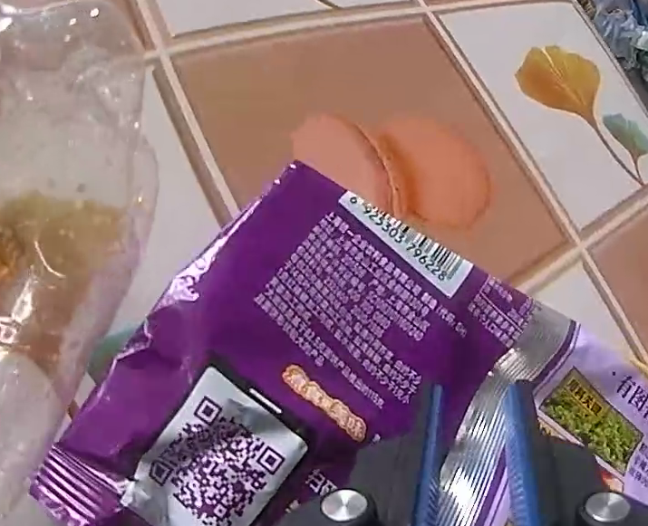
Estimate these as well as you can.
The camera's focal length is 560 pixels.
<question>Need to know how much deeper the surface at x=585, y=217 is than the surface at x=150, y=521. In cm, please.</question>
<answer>~8.3 cm</answer>
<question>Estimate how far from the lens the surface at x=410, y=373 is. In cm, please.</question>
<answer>~11.2 cm</answer>
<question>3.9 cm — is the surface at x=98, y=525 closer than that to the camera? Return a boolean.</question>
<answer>False</answer>
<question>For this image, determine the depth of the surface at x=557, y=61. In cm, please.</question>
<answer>~20.0 cm</answer>
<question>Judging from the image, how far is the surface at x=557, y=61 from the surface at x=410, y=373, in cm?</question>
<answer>~15.6 cm</answer>
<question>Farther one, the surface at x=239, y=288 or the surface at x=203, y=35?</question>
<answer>The surface at x=203, y=35</answer>
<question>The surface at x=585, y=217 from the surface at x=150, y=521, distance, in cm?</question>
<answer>~15.8 cm</answer>
